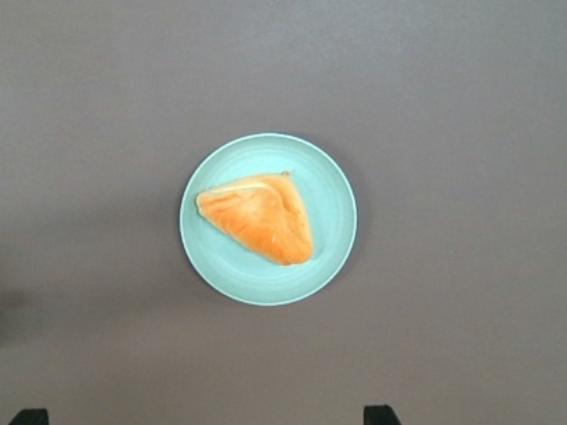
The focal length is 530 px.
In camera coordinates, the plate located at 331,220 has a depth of sixty-two centimetres.
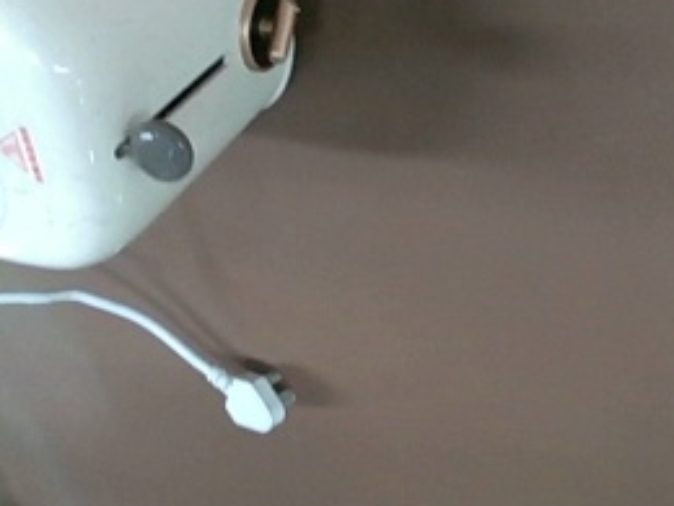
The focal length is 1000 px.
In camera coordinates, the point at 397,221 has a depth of fifty-three centimetres.
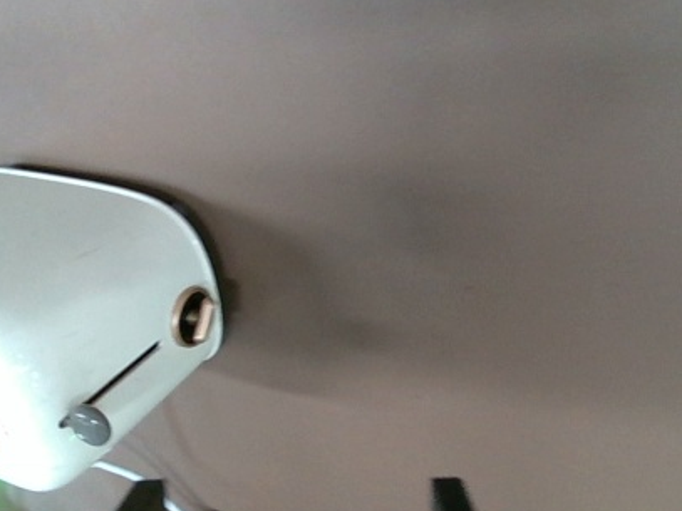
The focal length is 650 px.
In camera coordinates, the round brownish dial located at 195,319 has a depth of forty-one centimetres.
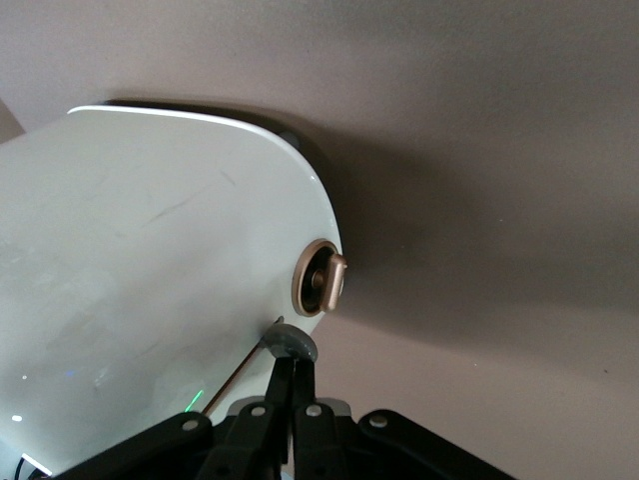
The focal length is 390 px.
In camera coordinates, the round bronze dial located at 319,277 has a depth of nineteen centimetres.
